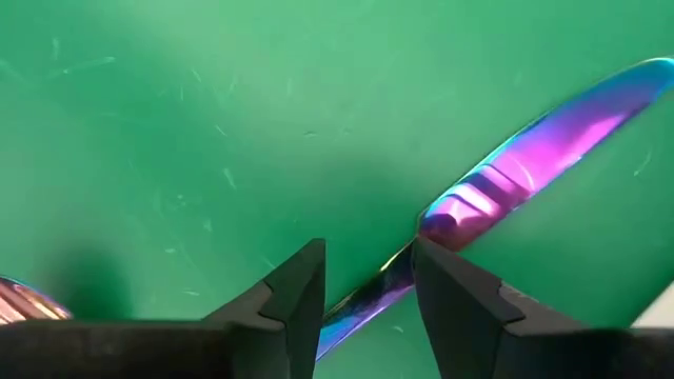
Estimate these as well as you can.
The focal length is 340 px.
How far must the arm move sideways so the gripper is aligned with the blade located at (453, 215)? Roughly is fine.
right: 3 cm
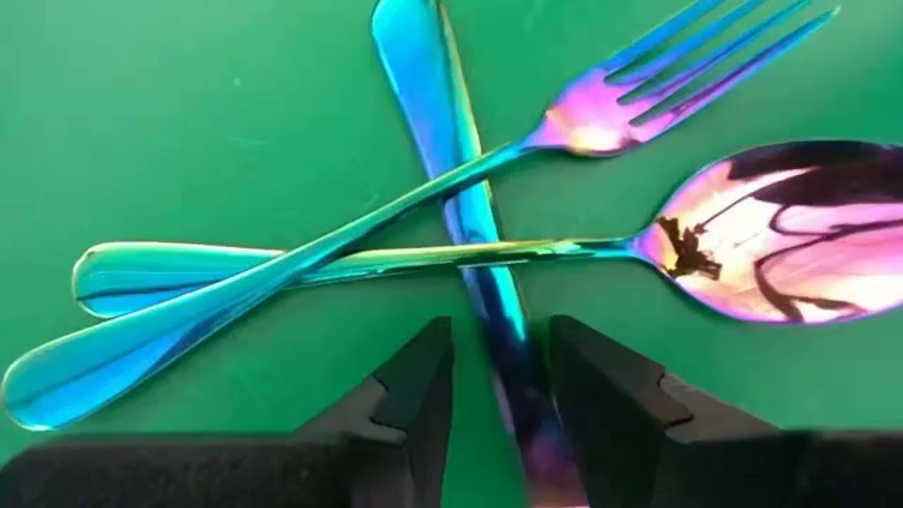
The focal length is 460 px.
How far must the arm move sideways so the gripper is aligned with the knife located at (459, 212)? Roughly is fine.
left: 1 cm
